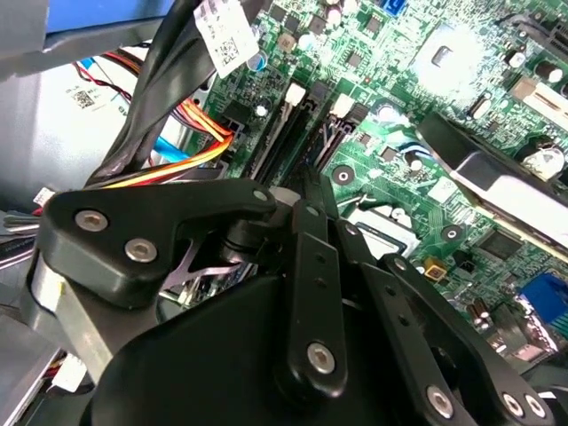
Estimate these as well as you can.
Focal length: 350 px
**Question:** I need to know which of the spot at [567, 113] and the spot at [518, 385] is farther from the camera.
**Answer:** the spot at [567, 113]

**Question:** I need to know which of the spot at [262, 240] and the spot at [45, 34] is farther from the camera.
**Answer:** the spot at [262, 240]

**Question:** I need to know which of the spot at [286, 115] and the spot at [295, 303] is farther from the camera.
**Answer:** the spot at [286, 115]

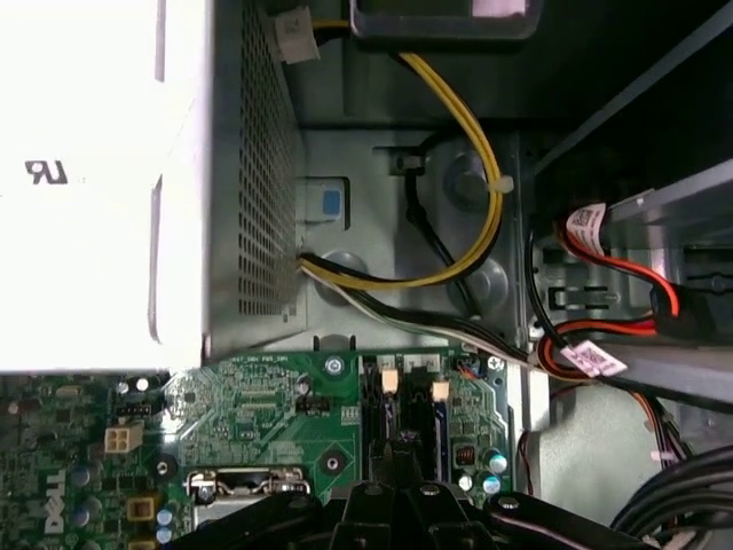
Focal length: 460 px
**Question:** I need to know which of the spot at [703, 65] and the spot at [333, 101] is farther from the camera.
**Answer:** the spot at [333, 101]

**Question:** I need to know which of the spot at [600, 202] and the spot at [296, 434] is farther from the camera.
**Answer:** the spot at [296, 434]

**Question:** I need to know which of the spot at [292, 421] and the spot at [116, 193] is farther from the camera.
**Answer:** the spot at [292, 421]

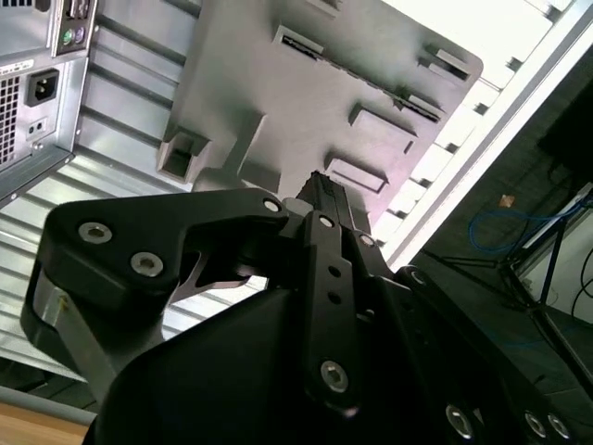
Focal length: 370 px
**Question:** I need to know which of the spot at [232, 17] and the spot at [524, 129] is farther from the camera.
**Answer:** the spot at [524, 129]

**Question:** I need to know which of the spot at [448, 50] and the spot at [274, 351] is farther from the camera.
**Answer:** the spot at [448, 50]

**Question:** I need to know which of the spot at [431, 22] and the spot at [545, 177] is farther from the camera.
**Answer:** the spot at [545, 177]

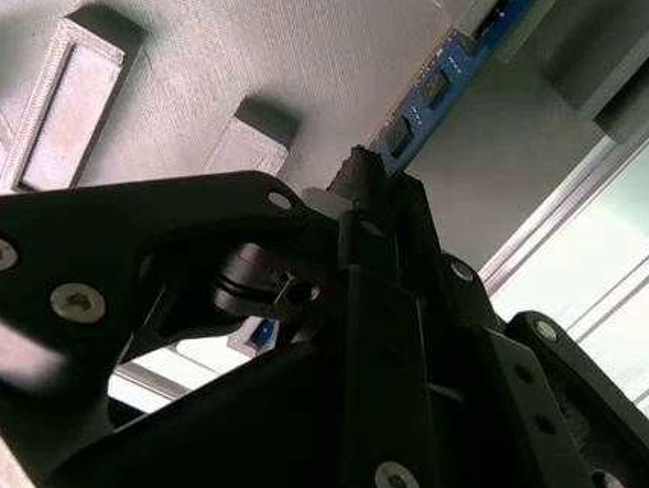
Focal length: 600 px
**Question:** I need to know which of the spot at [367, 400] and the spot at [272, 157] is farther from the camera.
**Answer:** the spot at [272, 157]

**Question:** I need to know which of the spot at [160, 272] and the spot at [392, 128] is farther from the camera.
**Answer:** the spot at [392, 128]

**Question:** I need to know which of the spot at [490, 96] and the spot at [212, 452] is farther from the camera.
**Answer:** the spot at [490, 96]

